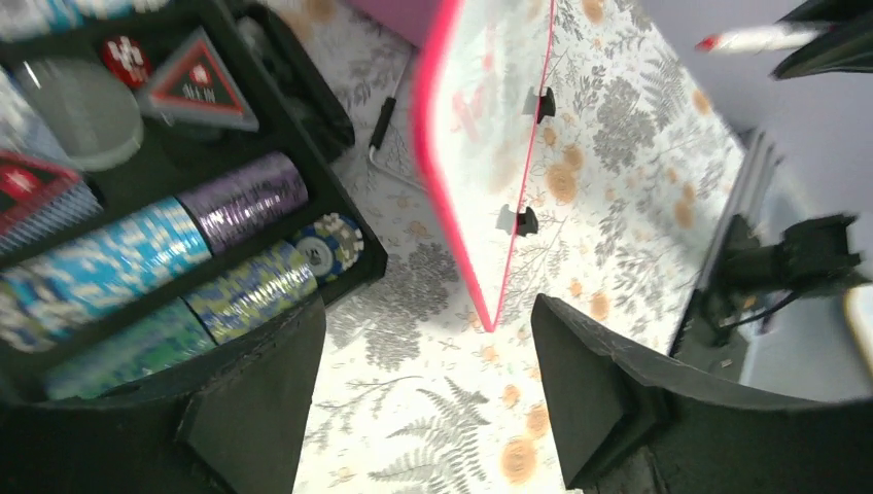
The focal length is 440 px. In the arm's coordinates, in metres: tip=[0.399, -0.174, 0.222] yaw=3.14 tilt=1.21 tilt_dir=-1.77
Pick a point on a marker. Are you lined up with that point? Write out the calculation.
Marker: at (787, 35)
Going straight down, the gripper lands at: (302, 348)
Error right in the image ≈ 0.124 m
Error up in the image ≈ 0.109 m
Image right, in the arm's axes = (cos(yaw), sin(yaw)) = (cos(3.14), sin(3.14)) = (-1.000, 0.002)
Image up, in the arm's axes = (-sin(yaw), cos(yaw)) = (-0.002, -1.000)
Move = error right × image right + error up × image up = 0.124 × (-1.000, 0.002) + 0.109 × (-0.002, -1.000) = (-0.124, -0.109) m
Target = tip + move = (0.399, -0.174) + (-0.124, -0.109) = (0.275, -0.283) m
Length of the move = √((-0.124)² + (-0.109)²) = 0.165 m
Lined up (within 0.02 m)? 0.165 ≥ 0.02, so no
